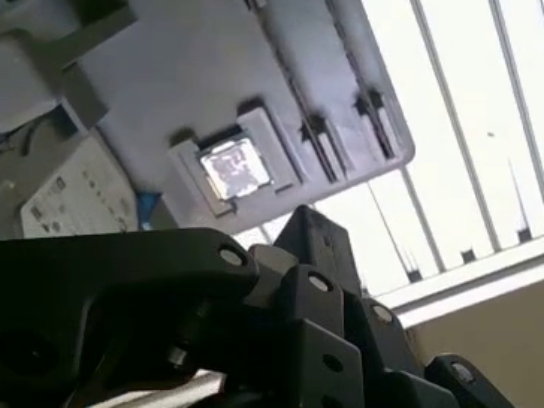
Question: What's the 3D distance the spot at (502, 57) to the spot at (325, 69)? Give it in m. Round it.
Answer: Going straight from the spot at (502, 57) to the spot at (325, 69) covers 0.10 m.

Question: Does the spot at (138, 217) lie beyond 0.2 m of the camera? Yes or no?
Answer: yes

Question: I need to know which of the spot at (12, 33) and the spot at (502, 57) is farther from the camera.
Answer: Ranking the spot at (12, 33) and the spot at (502, 57) by depth, the farther comes out as the spot at (502, 57).

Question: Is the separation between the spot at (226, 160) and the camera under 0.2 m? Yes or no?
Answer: no

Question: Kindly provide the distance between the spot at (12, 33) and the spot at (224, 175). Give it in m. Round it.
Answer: The distance separating the spot at (12, 33) and the spot at (224, 175) is roughly 0.17 m.

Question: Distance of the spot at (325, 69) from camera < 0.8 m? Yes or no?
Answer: yes

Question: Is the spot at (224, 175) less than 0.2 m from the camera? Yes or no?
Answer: no

